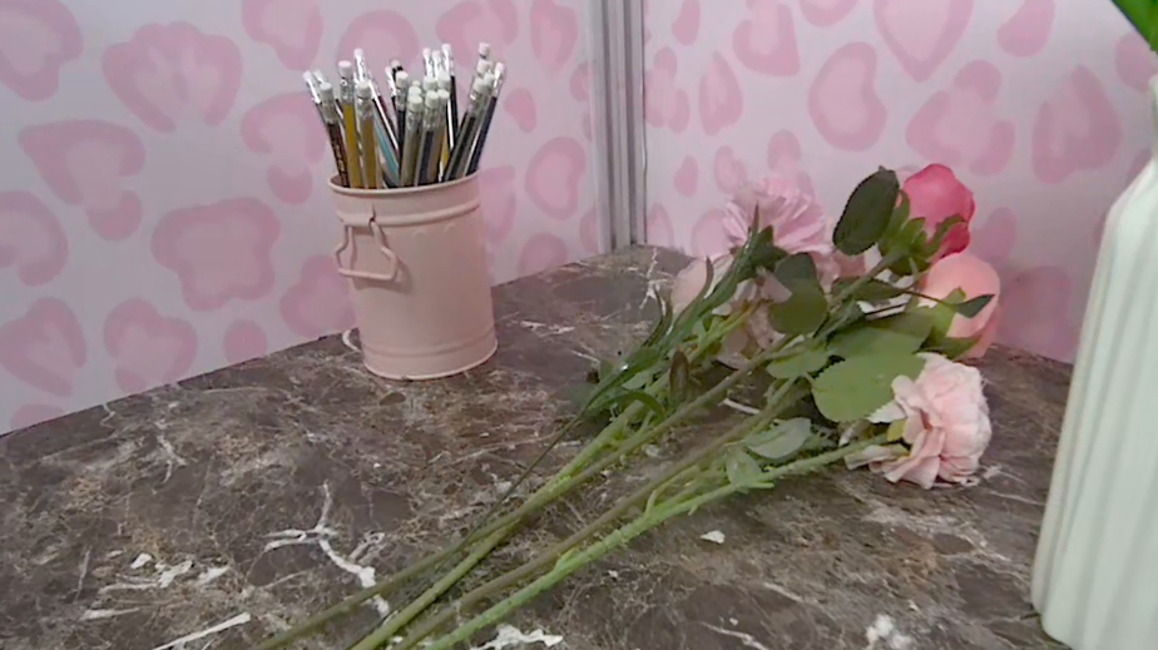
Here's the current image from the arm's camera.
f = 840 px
Query: teleop here, will the pink cup at (411, 254) fit between the pads at 200 mm open?
Result: yes
